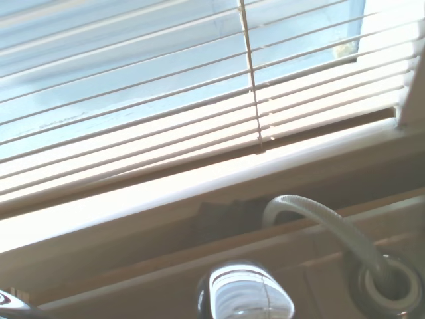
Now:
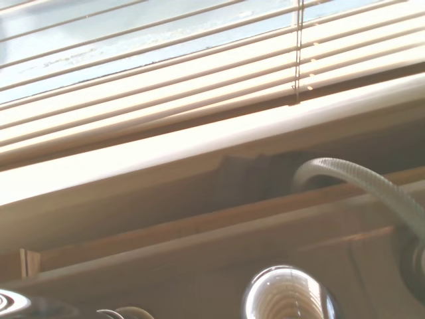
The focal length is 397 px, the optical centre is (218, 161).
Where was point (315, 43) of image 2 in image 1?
[269, 99]
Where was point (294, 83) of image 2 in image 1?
[258, 134]
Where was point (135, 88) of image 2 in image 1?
[118, 141]
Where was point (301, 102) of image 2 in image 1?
[266, 150]
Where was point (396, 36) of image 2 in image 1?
[341, 92]
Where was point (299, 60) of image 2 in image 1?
[259, 114]
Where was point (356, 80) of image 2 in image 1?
[313, 130]
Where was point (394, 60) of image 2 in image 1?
[344, 112]
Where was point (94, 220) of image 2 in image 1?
[82, 269]
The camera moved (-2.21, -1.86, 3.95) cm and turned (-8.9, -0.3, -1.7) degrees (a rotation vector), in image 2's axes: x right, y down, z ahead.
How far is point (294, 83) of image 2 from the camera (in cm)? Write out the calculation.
Same point in image 1: (258, 134)
Lens distortion: small
Corrected for the turn = (258, 134) rotated by (8.9, 0.3, 1.7) degrees = (263, 72)
Shift in x = 263 - 294 = -31 px
Pixels from centre = 263 - 218 = 45 px
Depth = (focal length × move right - pixels from centre × move ahead) / shift = (397 × (-2.21) - 45 × 3.95) / (-31) = (-877.37 - 177.75) / (-31) = -1055.12 / (-31) = 34.0 cm
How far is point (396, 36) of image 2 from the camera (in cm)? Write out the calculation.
Same point in image 1: (341, 92)
Lens distortion: small
Corrected for the turn = (341, 92) rotated by (8.9, 0.3, 1.7) degrees = (351, 30)
Shift in x = 351 - 396 = -45 px
Pixels from centre = 351 - 218 = 133 px
Depth = (focal length × move right - pixels from centre × move ahead) / shift = (397 × (-2.21) - 133 × 3.95) / (-45) = (-877.37 - 525.35) / (-45) = -1402.72 / (-45) = 31.2 cm
